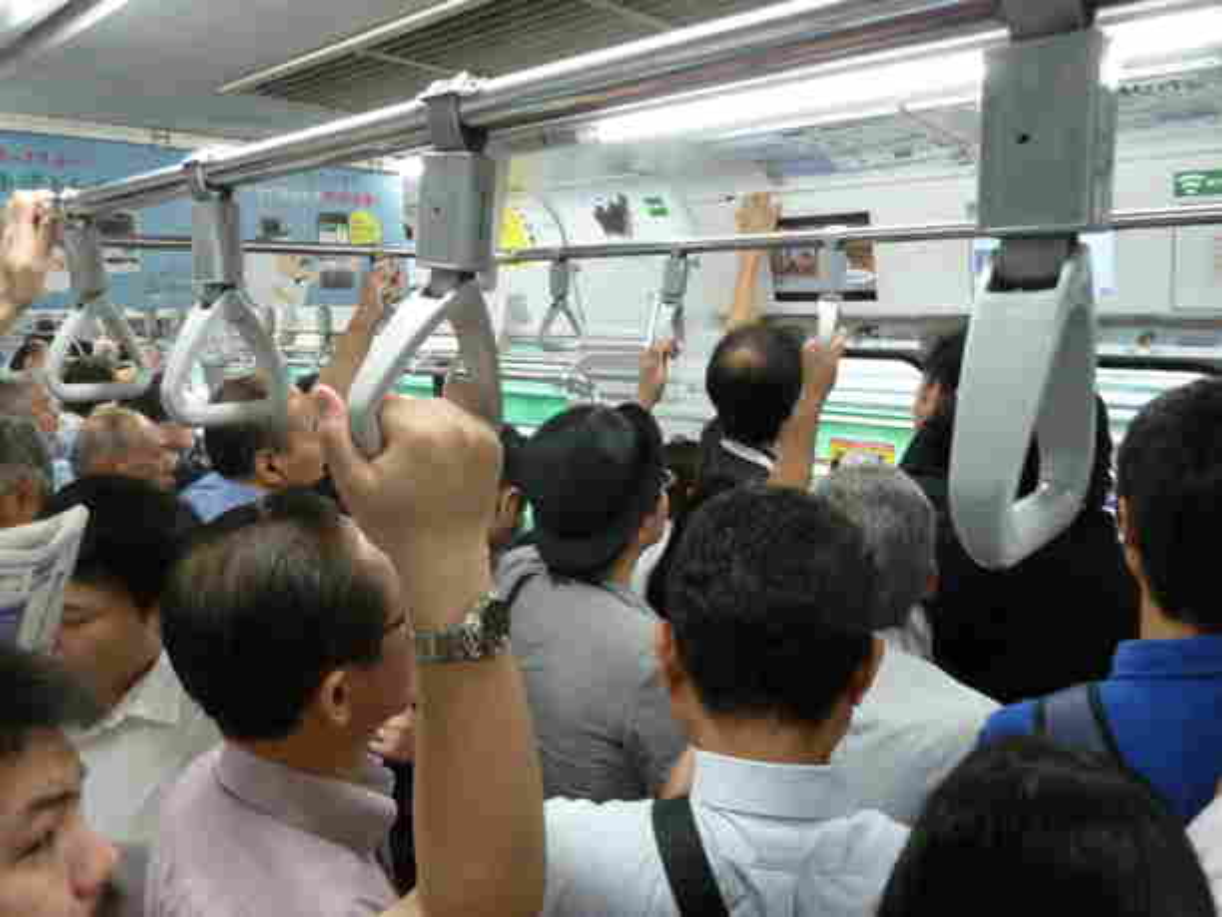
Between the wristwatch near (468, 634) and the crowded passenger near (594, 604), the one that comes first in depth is the wristwatch.
